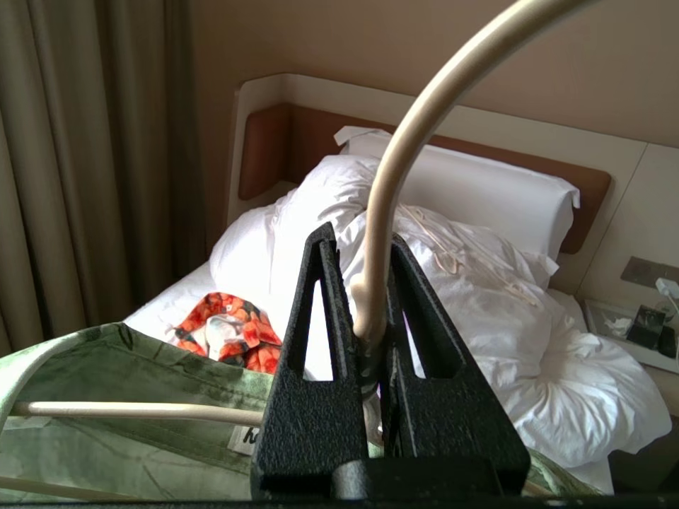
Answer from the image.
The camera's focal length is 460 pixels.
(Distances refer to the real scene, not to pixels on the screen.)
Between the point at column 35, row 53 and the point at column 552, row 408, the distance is 1.75 m.
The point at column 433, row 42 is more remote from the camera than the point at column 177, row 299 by 0.23 m.
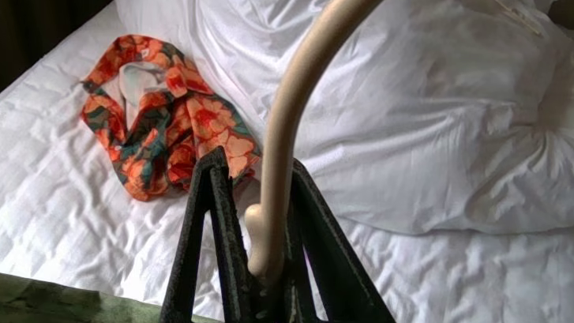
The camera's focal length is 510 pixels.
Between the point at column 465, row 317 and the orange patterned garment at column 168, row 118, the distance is 0.57 m.
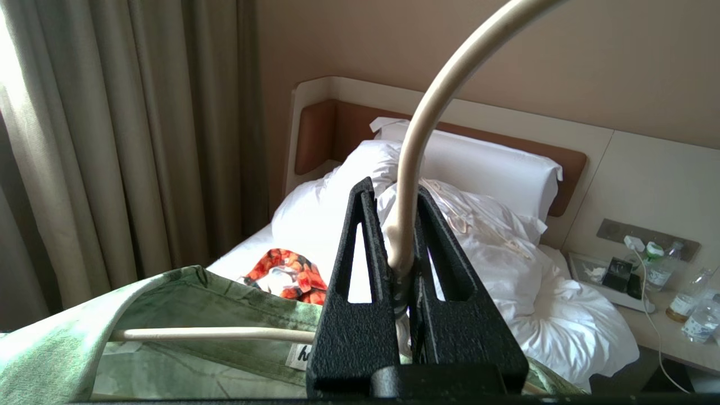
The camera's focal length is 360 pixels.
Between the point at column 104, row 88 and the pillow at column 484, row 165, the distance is 1.45 m.
